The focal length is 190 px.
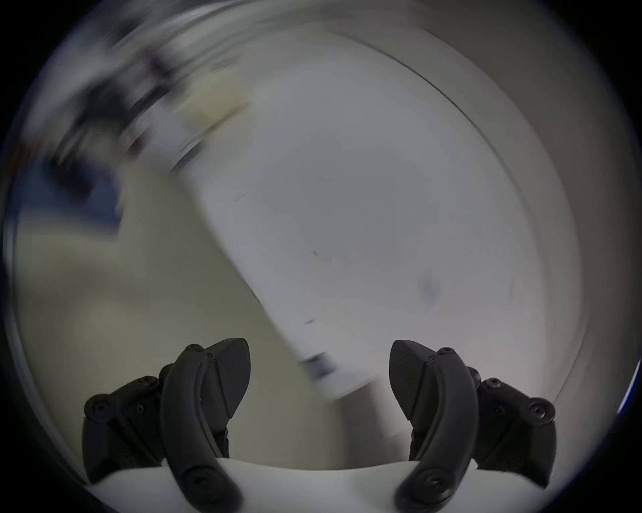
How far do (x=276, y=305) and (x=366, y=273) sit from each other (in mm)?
611

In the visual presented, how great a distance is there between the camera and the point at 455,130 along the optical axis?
1.201 metres

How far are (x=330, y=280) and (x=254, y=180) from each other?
0.869 metres

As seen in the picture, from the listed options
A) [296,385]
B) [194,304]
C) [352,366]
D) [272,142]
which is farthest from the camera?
[272,142]

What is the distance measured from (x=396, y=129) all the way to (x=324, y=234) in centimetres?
107.9

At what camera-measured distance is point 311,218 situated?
1.210m

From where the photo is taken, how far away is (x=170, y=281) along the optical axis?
450mm

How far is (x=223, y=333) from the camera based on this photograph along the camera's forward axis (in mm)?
597

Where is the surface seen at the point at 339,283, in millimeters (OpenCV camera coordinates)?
(114, 164, 1184)

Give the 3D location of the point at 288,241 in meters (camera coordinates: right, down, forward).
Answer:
(-0.209, -0.100, 1.193)

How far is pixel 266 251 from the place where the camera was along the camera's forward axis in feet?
3.877

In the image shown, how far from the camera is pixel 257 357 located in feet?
2.455

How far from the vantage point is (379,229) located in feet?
3.984

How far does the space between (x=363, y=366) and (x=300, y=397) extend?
1.521 ft

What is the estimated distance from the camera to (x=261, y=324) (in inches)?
39.54

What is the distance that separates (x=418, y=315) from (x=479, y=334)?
0.668 metres

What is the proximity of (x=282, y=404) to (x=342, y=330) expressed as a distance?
1.964 ft

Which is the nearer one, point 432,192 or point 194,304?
point 194,304

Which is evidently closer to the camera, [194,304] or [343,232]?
[194,304]

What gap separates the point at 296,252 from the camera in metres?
1.189

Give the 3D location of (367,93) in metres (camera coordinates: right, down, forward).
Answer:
(0.425, -1.492, 1.280)

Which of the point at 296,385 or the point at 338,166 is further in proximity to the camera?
the point at 338,166

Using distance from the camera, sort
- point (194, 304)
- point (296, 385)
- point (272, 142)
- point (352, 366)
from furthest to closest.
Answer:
1. point (272, 142)
2. point (352, 366)
3. point (296, 385)
4. point (194, 304)
